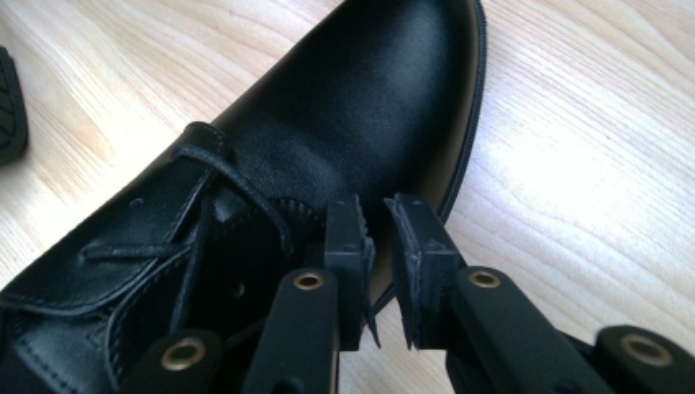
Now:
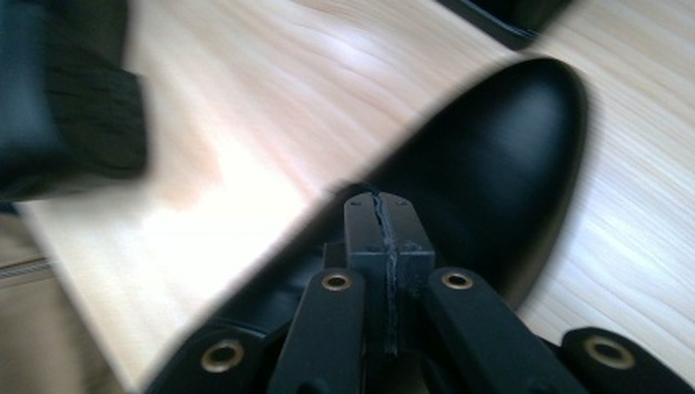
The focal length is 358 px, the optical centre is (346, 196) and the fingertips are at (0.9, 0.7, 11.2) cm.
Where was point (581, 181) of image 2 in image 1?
[481, 101]
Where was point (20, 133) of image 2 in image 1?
out of view
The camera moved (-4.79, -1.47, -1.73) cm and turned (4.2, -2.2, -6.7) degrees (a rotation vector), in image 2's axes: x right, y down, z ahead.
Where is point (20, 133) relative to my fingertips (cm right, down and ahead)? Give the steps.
Match in image 1: out of view, so can't triangulate
Depth by eye ≈ 18.2 cm
Right of the camera ≈ -16.8 cm
Down from the camera ≈ -3.2 cm
Offset = (right, down, depth) - fingertips = (-16.8, -3.2, 18.2) - (0.9, 0.7, 11.2) = (-17.7, -3.9, 7.0) cm
Would closing now pinch that exact spot? no
